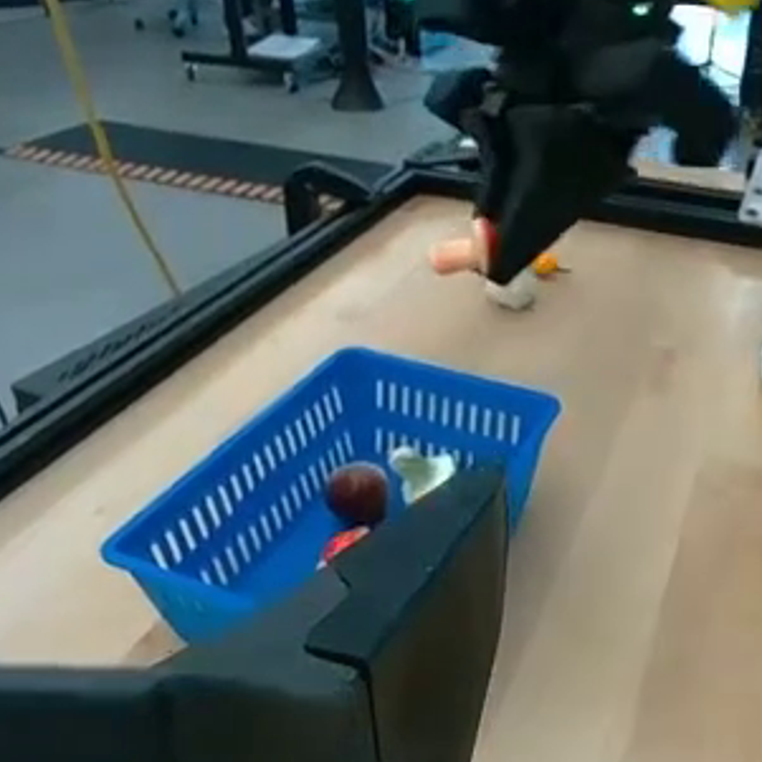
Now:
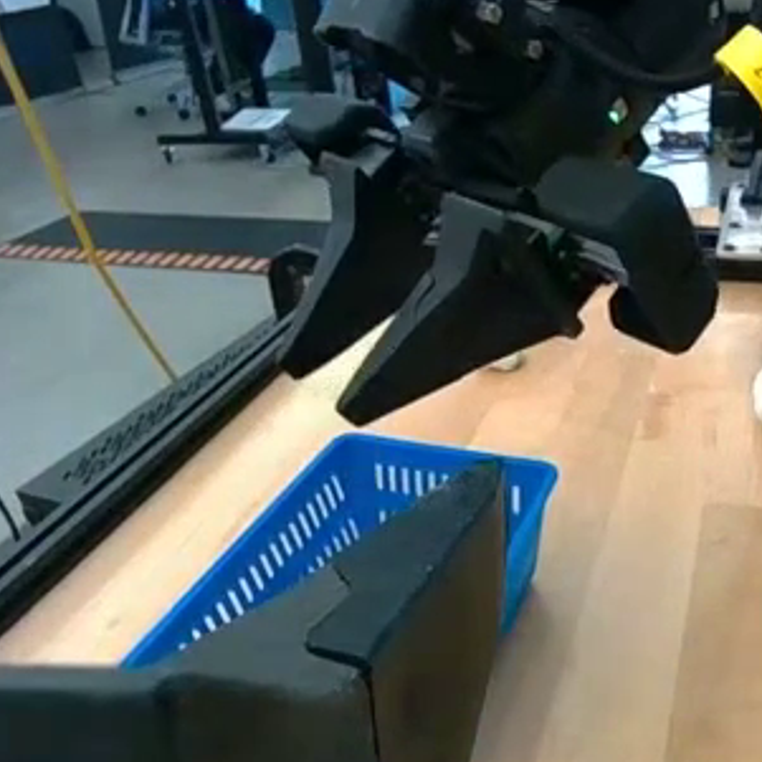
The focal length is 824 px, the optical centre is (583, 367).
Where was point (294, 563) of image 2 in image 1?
[287, 469]
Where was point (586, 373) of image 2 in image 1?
[597, 320]
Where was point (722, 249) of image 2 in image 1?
[744, 213]
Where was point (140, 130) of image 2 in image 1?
[165, 45]
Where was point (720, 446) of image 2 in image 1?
[722, 402]
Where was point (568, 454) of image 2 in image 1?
[572, 393]
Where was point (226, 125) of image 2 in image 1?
[252, 49]
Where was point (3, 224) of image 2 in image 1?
[20, 125]
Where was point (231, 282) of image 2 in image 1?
[244, 207]
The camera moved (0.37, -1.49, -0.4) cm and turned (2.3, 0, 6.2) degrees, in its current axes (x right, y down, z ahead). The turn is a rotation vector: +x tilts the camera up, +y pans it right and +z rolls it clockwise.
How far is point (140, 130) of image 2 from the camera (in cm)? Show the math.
In image 1: (165, 45)
Lens distortion: small
Without the rotation = (165, 45) rotated by (-2.3, 0, -6.2) degrees = (141, 129)
Disparity in x = 141 − 140 = 1 px, too small to triangulate
Estimated depth ≈ 469.9 cm
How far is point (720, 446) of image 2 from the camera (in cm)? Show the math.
In image 1: (722, 402)
Lens distortion: small
Without the rotation = (722, 402) rotated by (-2.3, 0, -6.2) degrees = (727, 420)
Disparity in y = 420 − 446 = -26 px
Pixels from centre = 420 − 367 = 53 px
Depth = (focal length × move down − pixels from centre × move ahead) ÷ disparity = (824 × (-1.49) − 53 × (-0.4)) ÷ (-26) = (-1227.76 − (-21.2)) ÷ (-26) = -1206.56 ÷ (-26) = 46.4 cm
